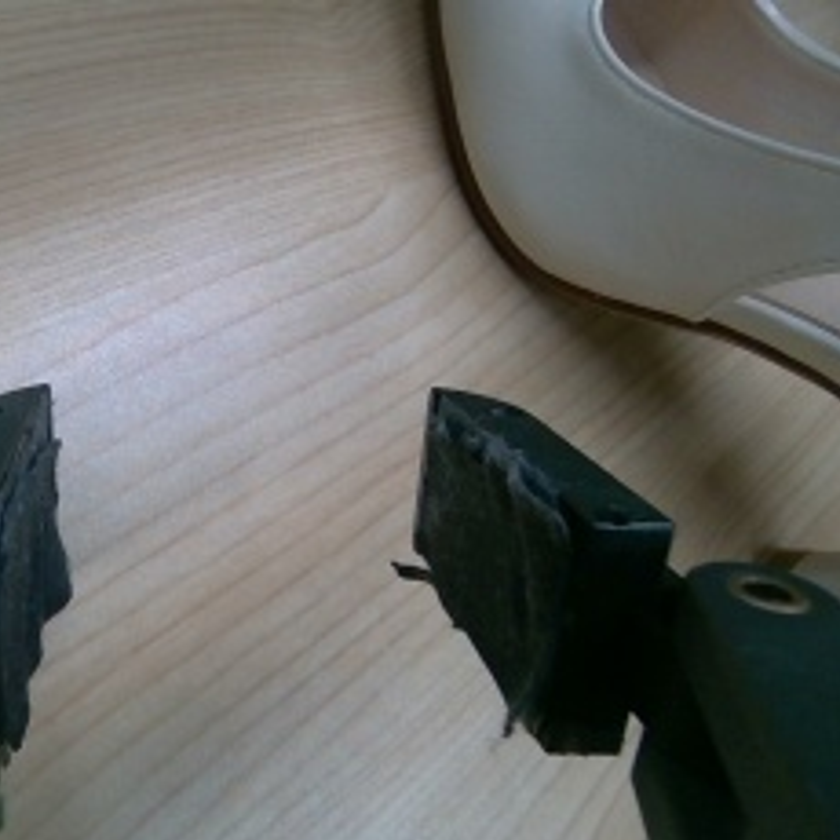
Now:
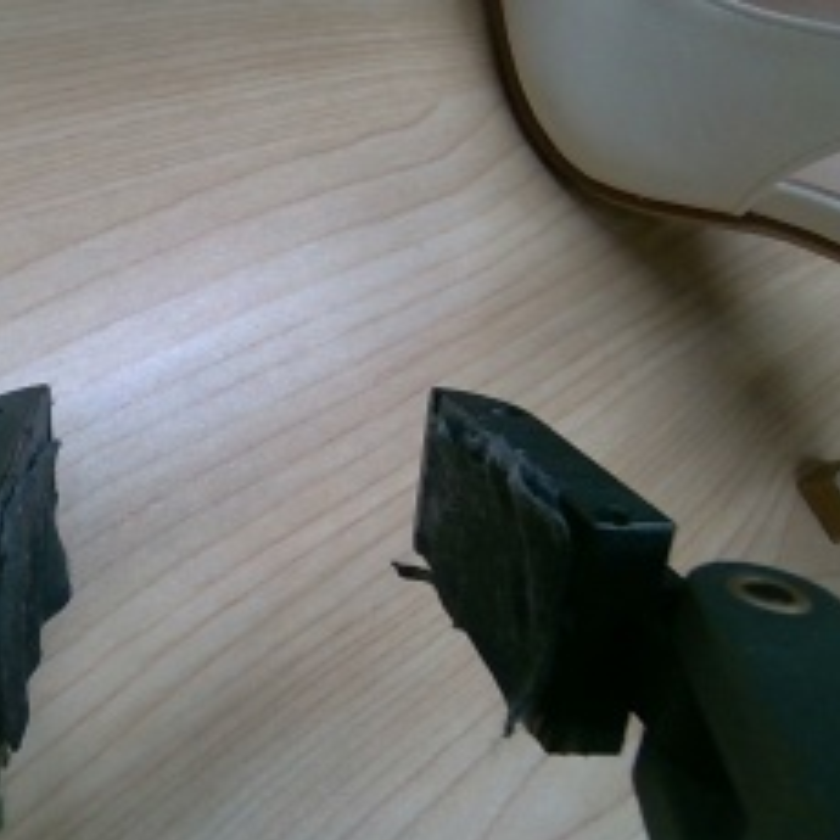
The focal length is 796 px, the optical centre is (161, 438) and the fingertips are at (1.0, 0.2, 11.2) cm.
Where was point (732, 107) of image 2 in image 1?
[690, 219]
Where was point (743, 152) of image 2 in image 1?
[702, 264]
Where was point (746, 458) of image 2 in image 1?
[703, 555]
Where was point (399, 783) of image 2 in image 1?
out of view
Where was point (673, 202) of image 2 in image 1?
[631, 303]
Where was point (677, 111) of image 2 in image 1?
[633, 216]
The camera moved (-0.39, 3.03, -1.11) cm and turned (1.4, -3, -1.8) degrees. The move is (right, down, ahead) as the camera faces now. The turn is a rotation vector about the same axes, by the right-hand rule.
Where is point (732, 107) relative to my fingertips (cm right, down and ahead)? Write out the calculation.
Same point in image 1: (690, 219)
Lens distortion: small
With the camera's turn undone = (690, 219) rotated by (-1.4, 3, 1.8) degrees = (755, 250)
Parallax in y = 250 − 107 = 143 px
Pixels from centre = 250 − 438 = -188 px
Depth = (focal length × move down − pixels from centre × move ahead) / parallax = (796 × 3.03 − (-188) × (-1.11)) / 143 = (2411.88 − 208.68) / 143 = 2203.2 / 143 = 15.4 cm
Right of the camera ≈ 11.2 cm
Down from the camera ≈ -6.5 cm
Offset = (right, down, depth) − fingertips = (11.2, -6.5, 15.4) − (1.0, 0.2, 11.2) = (10.2, -6.7, 4.2) cm
Would the fingertips close on that exact spot? no
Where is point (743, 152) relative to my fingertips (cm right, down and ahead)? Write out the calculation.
Same point in image 1: (702, 264)
Lens distortion: small
With the camera's turn undone = (702, 264) rotated by (-1.4, 3, 1.8) degrees = (768, 296)
Parallax in y = 296 − 152 = 144 px
Pixels from centre = 296 − 438 = -142 px
Depth = (focal length × move down − pixels from centre × move ahead) / parallax = (796 × 3.03 − (-142) × (-1.11)) / 144 = (2411.88 − 157.62) / 144 = 2254.26 / 144 = 15.7 cm
Right of the camera = (x − centre x) × depth / focal length = (743 − 161) × 15.7 / 796 = 11.5 cm
Down from the camera = (y − centre y) × depth / focal length = (152 − 438) × 15.7 / 796 = -5.6 cm
Offset = (right, down, depth) − fingertips = (11.5, -5.6, 15.7) − (1.0, 0.2, 11.2) = (10.5, -5.8, 4.5) cm
Would the fingertips close on that exact spot? no
